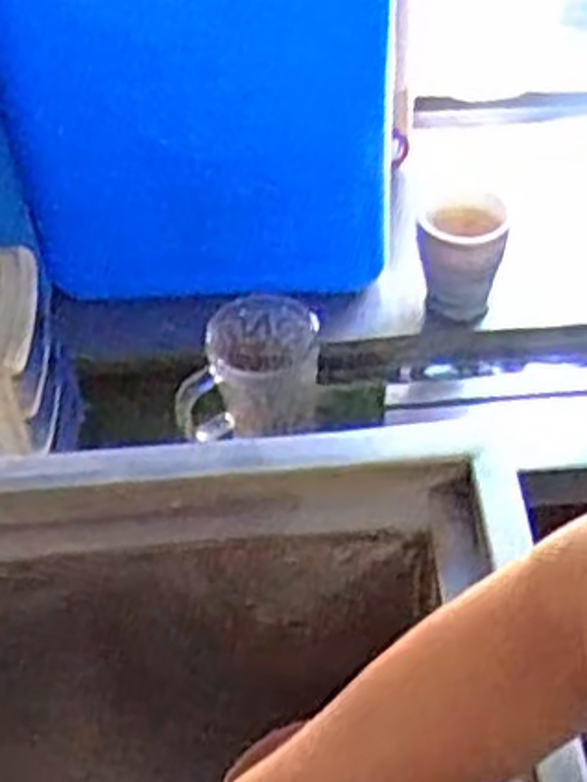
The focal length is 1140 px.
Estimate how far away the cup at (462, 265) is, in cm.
106.8
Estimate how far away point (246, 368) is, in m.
0.891
